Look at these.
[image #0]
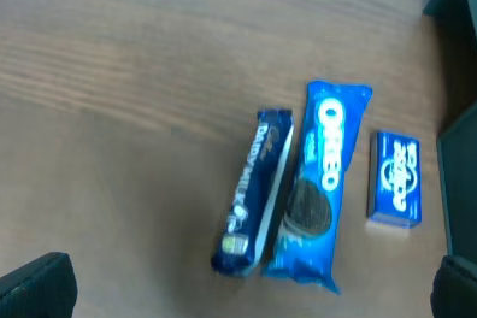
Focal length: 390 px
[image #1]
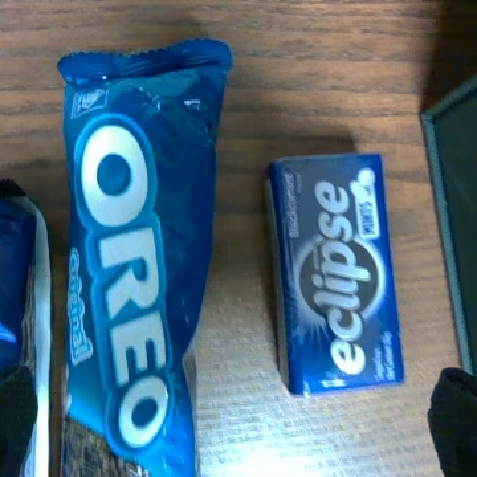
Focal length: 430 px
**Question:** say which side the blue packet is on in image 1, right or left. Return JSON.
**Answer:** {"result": "left"}

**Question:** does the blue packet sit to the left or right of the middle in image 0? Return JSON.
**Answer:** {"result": "right"}

